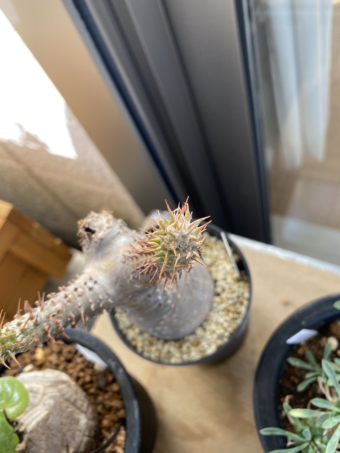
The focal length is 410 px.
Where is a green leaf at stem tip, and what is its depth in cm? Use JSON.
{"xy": [281, 433], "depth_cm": 24.6}
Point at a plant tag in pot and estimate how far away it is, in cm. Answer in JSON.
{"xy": [91, 356], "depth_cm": 29.8}
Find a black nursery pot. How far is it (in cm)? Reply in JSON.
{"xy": [236, 334], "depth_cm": 29.7}
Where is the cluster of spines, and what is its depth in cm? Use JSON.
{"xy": [172, 245], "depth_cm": 17.9}
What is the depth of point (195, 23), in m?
0.270
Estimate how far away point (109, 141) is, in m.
0.352
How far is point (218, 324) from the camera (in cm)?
31.4
